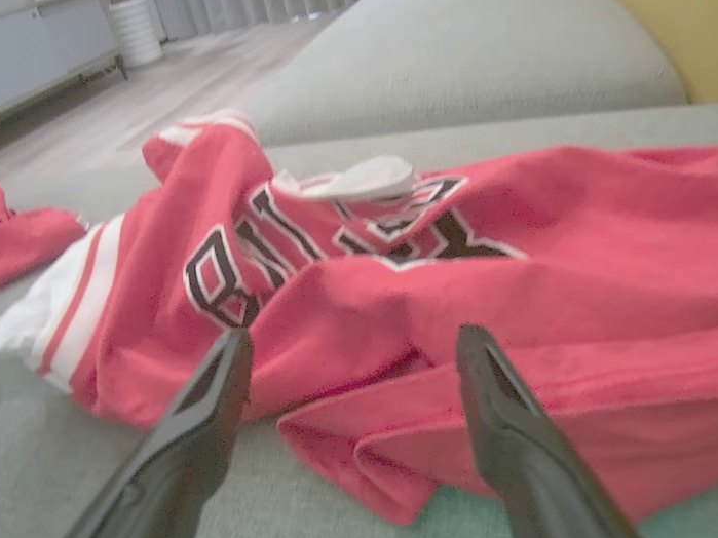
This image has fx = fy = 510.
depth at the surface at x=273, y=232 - 215 mm
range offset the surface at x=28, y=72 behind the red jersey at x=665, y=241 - 2161 mm
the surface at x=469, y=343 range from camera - 101 mm
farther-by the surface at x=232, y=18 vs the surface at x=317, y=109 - 3188 mm
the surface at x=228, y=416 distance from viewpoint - 91 mm
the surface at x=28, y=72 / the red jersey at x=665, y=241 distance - 2891 mm
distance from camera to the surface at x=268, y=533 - 154 mm
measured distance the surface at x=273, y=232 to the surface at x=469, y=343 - 131 mm
